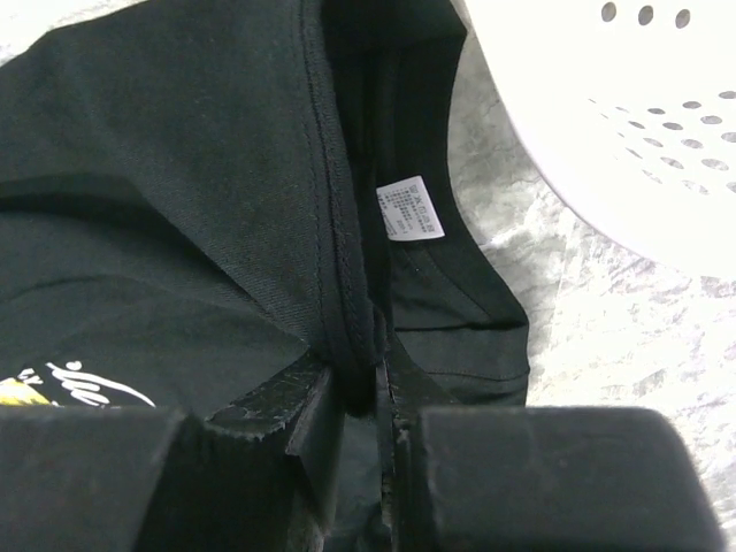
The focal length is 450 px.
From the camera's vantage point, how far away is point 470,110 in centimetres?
16.8

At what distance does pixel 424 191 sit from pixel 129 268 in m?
0.13

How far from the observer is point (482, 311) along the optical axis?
0.670 feet

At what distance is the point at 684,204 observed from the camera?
0.347ft

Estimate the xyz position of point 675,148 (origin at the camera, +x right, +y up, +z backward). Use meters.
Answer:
(0.084, 0.035, -0.126)

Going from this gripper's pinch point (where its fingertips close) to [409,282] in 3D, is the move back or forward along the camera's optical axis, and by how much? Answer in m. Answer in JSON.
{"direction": "forward", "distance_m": 0.051}

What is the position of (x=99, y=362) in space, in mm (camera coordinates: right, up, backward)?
(-144, -46, -233)

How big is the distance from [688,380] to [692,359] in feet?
0.05

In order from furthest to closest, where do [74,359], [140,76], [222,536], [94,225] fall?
[74,359], [94,225], [140,76], [222,536]

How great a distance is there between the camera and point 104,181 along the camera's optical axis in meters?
0.18

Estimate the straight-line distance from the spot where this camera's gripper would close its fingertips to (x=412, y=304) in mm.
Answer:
61

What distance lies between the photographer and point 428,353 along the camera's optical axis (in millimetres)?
220

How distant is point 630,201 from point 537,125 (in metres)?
0.03

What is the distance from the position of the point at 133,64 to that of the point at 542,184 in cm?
15.8

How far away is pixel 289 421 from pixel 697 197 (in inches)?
4.22

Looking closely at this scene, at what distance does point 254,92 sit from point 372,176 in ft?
0.17

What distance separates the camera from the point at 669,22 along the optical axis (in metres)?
0.15

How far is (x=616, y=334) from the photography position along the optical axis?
224 millimetres

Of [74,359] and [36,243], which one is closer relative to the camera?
[36,243]

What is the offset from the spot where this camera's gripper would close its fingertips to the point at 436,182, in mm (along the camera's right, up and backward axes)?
(28, 53, -24)

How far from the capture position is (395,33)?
0.15 m

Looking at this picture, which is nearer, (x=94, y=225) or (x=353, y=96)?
(x=353, y=96)

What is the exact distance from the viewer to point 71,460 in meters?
0.03

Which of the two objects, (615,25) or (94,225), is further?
(94,225)

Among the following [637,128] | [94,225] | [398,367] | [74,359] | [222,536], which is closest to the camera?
[222,536]

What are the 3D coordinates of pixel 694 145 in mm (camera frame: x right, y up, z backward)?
(91, 37, -128)

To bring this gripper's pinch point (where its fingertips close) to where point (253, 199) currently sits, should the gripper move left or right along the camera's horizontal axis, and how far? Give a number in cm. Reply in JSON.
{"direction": "left", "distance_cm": 4.0}
